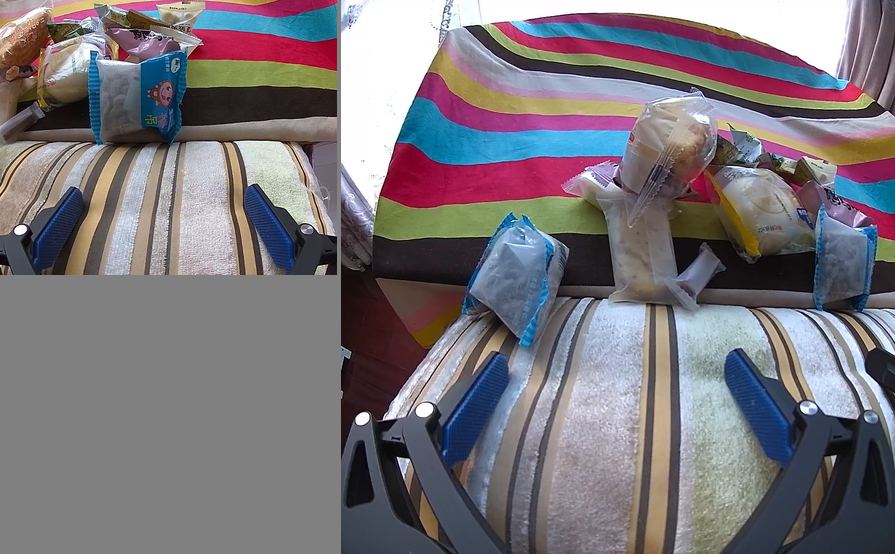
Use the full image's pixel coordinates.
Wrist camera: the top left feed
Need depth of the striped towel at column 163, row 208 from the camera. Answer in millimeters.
It's about 102 mm away.
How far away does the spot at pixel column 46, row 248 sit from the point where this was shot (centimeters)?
I'd say 6.1 cm.
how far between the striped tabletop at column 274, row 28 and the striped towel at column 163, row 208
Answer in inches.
Close to 13.0 in.
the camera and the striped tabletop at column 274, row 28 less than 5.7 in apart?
nope
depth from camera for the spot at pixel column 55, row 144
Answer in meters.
0.160 m or so.
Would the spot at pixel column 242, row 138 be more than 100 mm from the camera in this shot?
yep
